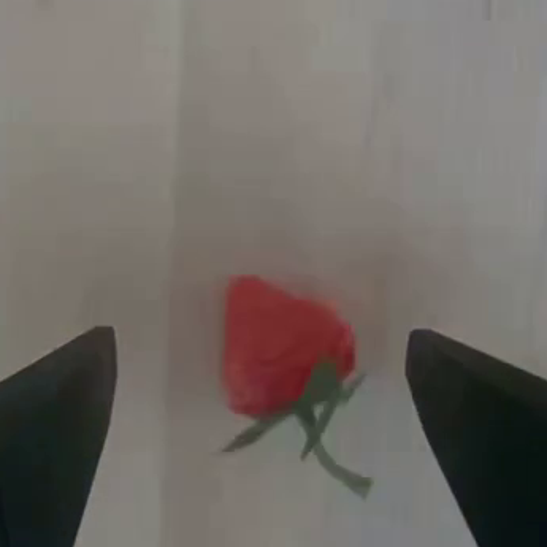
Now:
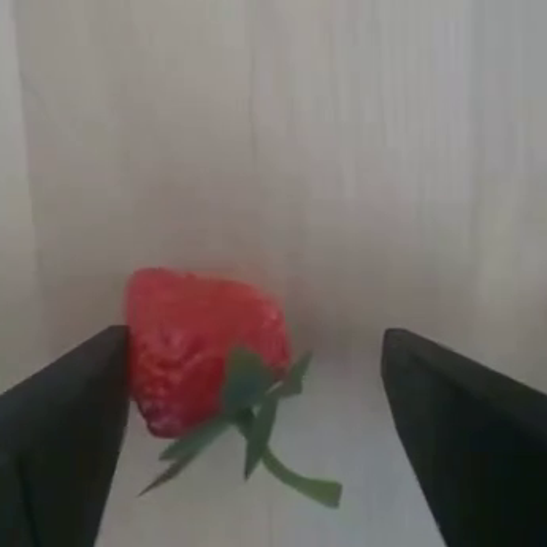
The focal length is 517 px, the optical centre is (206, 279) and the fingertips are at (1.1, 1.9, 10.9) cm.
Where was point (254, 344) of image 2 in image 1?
[326, 353]
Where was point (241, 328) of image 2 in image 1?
[317, 339]
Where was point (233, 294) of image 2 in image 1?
[314, 309]
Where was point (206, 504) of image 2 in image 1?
[267, 475]
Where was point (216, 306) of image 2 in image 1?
[298, 317]
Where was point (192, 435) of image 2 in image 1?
[265, 417]
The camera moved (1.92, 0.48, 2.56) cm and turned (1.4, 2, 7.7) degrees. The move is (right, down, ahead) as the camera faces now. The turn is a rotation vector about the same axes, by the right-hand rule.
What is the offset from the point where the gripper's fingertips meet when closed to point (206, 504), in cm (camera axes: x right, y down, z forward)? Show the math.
Match in image 1: (267, 475)
Lens distortion: small
With the camera's turn undone = (267, 475) rotated by (-1.4, -2, -7.7) degrees = (276, 480)
Shift in x = 276 - 206 = 70 px
Pixels from centre = 276 - 206 = 70 px
Depth = (focal length × move right - pixels from centre × move ahead) / shift = (517 × 1.92 - 70 × 2.56) / 70 = (992.64 - 179.2) / 70 = 813.44 / 70 = 11.6 cm
Right of the camera = (x - centre x) × depth / focal length = (206 - 206) × 11.6 / 517 = 0.0 cm
Down from the camera = (y - centre y) × depth / focal length = (504 - 279) × 11.6 / 517 = 5.0 cm
From the fingertips = (right, down, depth) - fingertips = (0.0, 5.0, 11.6) - (1.1, 1.9, 10.9) = (-1.1, 3.1, 0.7) cm
Would closing now pinch that exact spot? no
